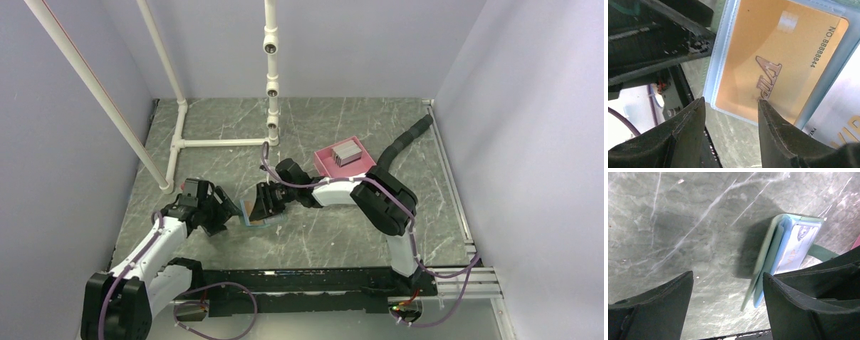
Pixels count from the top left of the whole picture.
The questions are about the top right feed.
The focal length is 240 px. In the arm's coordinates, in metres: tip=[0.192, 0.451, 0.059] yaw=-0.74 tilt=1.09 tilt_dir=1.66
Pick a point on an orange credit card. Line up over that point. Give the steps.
Orange credit card: pixel (779, 61)
Where the gripper would land: (730, 103)
Gap right in the image ≈ 0.030 m
Gap up in the image ≈ 0.030 m
Image right, in the arm's axes = (cos(yaw), sin(yaw)) = (cos(-0.74), sin(-0.74)) = (0.738, -0.674)
Image up, in the arm's axes = (-sin(yaw), cos(yaw)) = (0.674, 0.738)
Move = gap right × image right + gap up × image up = 0.030 × (0.738, -0.674) + 0.030 × (0.674, 0.738) = (0.042, 0.002) m
Goal = tip + move = (0.192, 0.451) + (0.042, 0.002) = (0.234, 0.453) m
Distance to move = √(0.042² + 0.002²) = 0.042 m
Lined up to begin with (within 0.02 m)? 0.042 ≥ 0.02, so no
